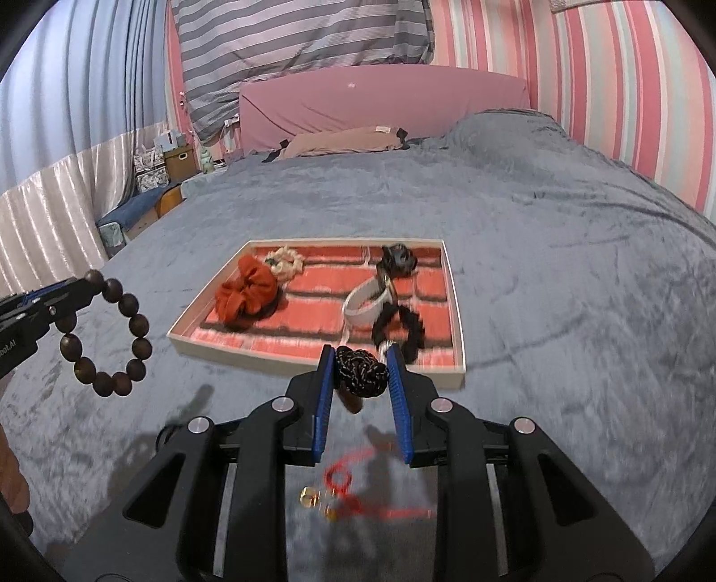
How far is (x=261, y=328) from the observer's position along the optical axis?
12.71 inches

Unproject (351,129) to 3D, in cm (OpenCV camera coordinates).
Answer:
(-4.4, -96.3, 152.7)

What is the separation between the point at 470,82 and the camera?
51.58 inches

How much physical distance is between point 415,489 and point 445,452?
0.494 feet

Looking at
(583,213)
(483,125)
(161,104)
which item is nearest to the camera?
(583,213)

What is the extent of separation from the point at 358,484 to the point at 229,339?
228mm

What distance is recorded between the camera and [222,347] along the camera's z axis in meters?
0.254

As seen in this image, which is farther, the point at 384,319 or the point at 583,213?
the point at 583,213

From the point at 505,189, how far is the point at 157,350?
877mm

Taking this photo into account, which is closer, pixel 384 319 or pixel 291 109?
pixel 384 319

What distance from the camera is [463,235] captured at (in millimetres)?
485

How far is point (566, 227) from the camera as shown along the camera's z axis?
1.436 ft

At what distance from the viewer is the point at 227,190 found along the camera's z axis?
898 millimetres

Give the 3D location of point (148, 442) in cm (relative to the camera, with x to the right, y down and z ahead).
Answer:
(-21.1, 15.9, 18.3)

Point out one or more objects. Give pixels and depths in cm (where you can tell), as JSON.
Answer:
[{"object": "tray", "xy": [451, 372], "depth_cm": 21.6}, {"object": "wooden bead bracelet", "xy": [107, 332]}, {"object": "orange scrunchie", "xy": [246, 293], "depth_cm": 32.1}, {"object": "grey blanket", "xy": [560, 313], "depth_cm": 28.6}, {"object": "cream scrunchie", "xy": [283, 261], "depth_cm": 42.3}, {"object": "white band", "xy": [367, 311]}]

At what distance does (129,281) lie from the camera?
0.448m

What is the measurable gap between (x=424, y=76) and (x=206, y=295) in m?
1.766

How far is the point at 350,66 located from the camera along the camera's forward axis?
1350mm
